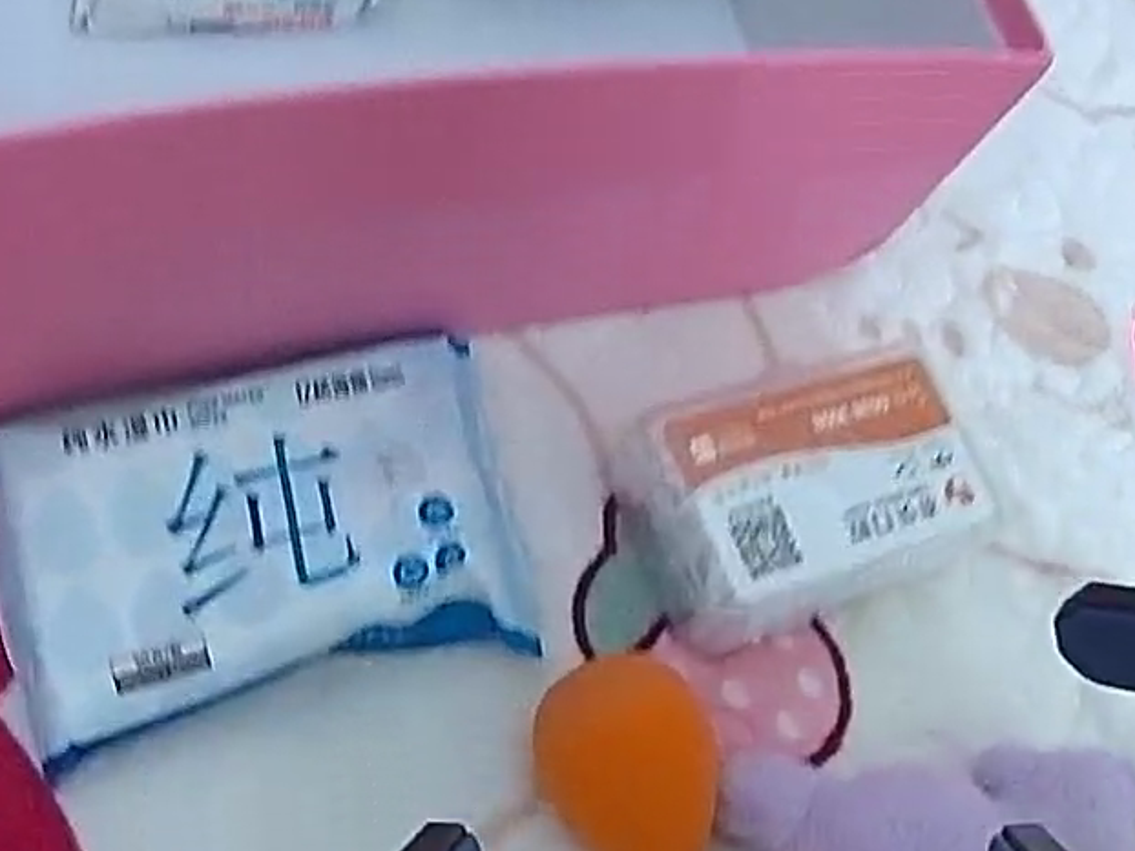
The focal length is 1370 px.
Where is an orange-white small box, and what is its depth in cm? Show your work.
Pixel: (820, 501)
Edge pixels: (642, 550), (956, 424)
Size in pixels = sqrt((956 - 642)**2 + (550 - 424)**2) = 338 px
Physical size ~ 9.2 cm
Distance = focal length * physical size / size in pixels = 1370 * 9.2 / 338 = 37.3 cm
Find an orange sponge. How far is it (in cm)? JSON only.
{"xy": [628, 780], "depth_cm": 30.1}
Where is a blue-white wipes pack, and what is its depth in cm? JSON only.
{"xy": [263, 546], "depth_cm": 29.7}
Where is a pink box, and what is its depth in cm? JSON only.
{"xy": [382, 214], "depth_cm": 27.8}
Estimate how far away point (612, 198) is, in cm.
30.9
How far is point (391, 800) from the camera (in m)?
0.305
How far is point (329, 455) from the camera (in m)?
0.311
